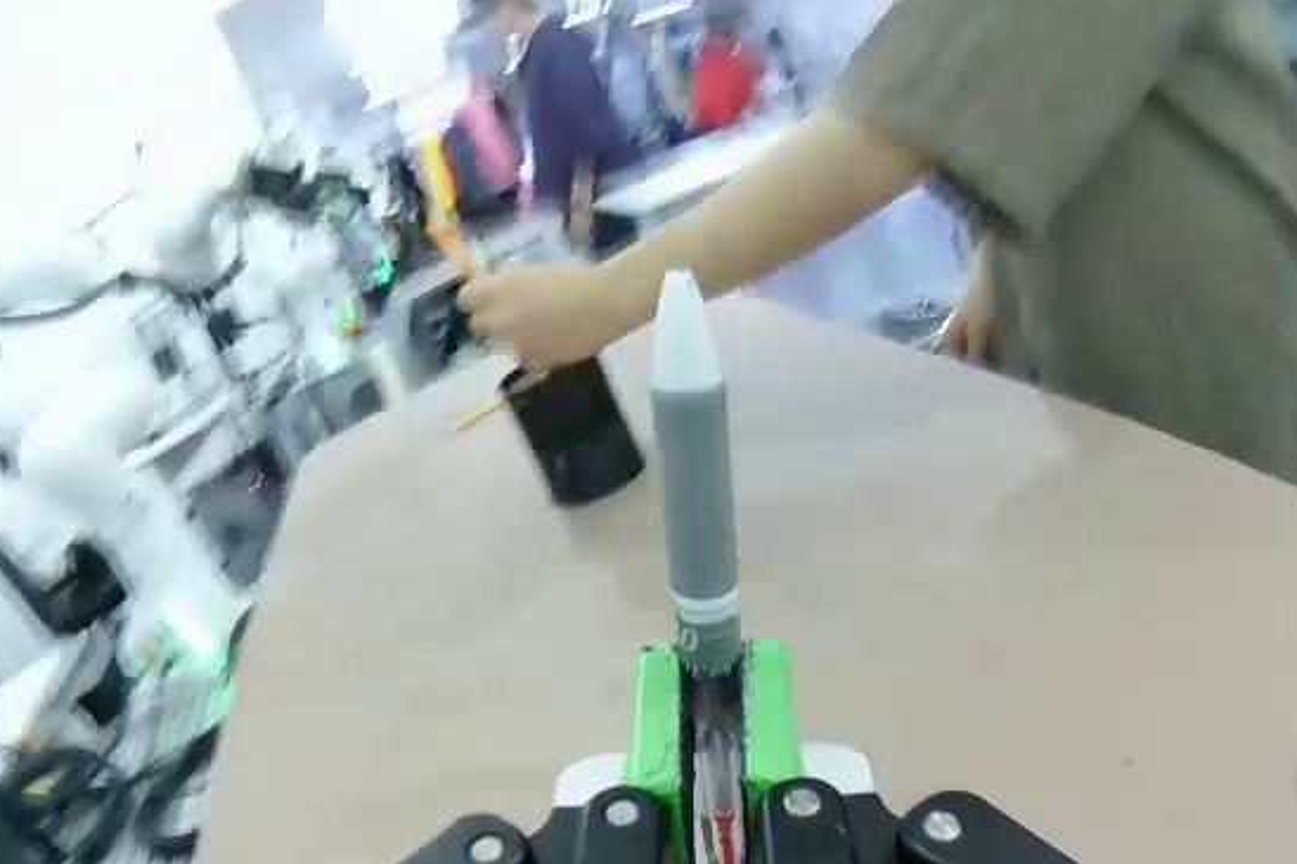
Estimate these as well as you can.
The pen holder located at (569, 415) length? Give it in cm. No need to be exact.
approximately 10 cm
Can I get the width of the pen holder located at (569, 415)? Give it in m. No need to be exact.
approximately 0.07 m
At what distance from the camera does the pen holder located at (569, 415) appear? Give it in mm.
approximately 597 mm
